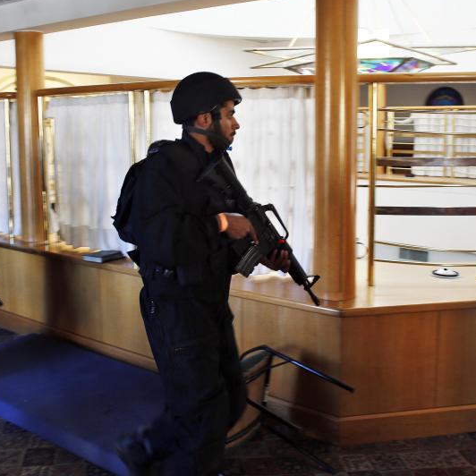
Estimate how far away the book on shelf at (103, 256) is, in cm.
405.1
